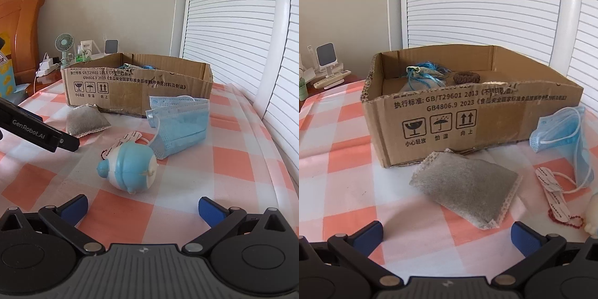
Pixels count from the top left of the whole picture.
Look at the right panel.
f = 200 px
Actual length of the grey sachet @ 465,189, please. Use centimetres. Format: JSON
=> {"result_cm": 9.1}
